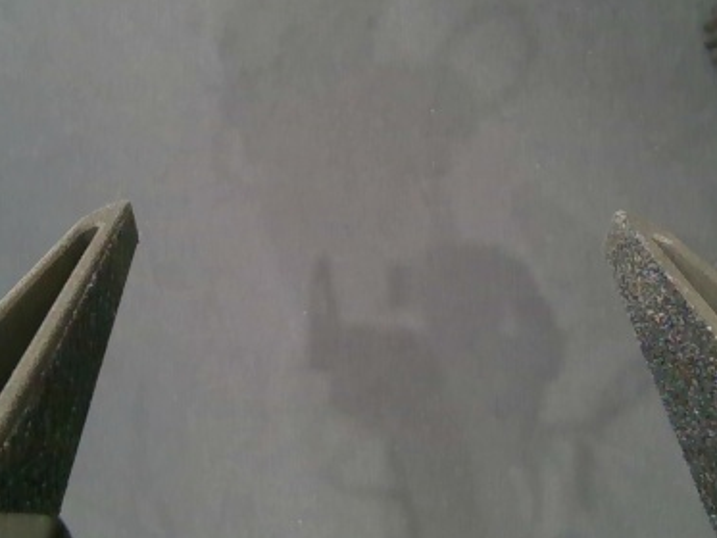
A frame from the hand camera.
(1) The spot at (664, 358) closer than the spot at (714, 150)? Write 1 for yes and 0 for no.
Solution: 1
(2) More than 600 mm between the camera and the spot at (435, 527)? Write 1 for yes and 0 for no.
Solution: 0
(3) What distance is the spot at (177, 335) from the camera at?
Solution: 355 mm.
(4) Tell me how far into the scene the spot at (29, 410) sits, measured from the camera.
Solution: 76 mm.
(5) What's the range from the camera to the spot at (642, 391)?
Solution: 325 mm.
